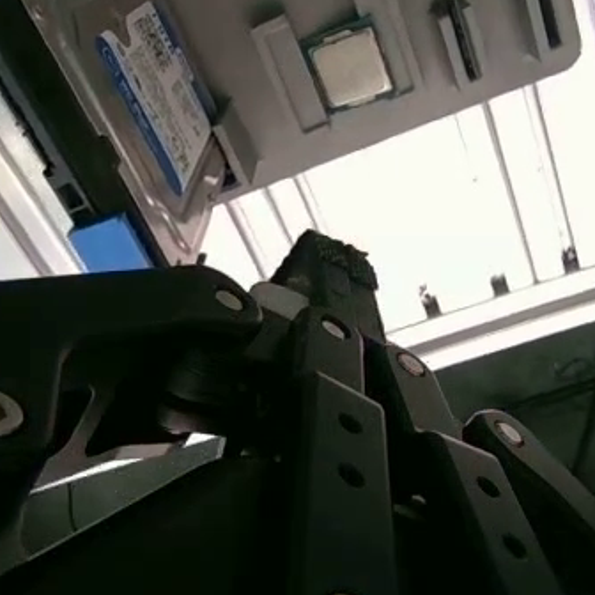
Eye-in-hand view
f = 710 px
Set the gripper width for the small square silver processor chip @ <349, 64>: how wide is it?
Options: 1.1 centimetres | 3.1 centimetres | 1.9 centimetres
3.1 centimetres
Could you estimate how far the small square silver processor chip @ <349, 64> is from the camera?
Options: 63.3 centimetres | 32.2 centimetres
32.2 centimetres
